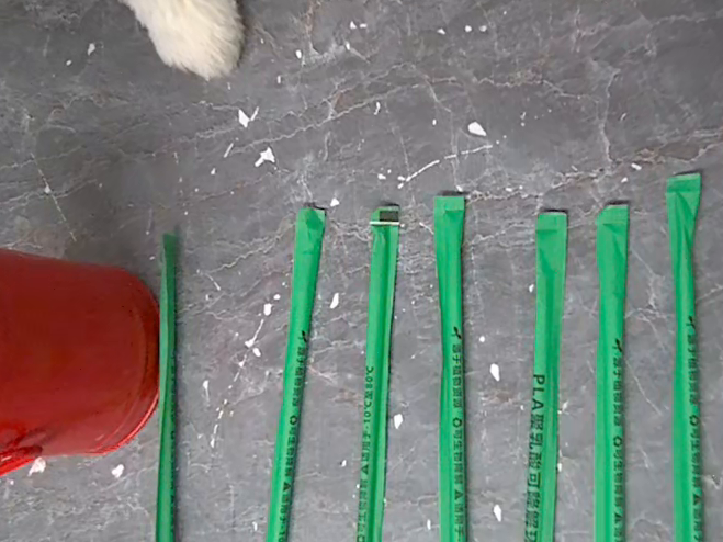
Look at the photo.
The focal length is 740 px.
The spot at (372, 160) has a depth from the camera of 36 cm.
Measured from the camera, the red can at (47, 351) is 34 cm away.
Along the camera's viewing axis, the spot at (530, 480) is 31 cm out.
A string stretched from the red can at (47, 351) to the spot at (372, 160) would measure 16 cm.
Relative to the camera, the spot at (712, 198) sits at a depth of 29 cm.
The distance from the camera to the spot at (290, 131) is 38 cm.
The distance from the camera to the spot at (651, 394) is 29 cm.
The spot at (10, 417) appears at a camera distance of 32 cm.
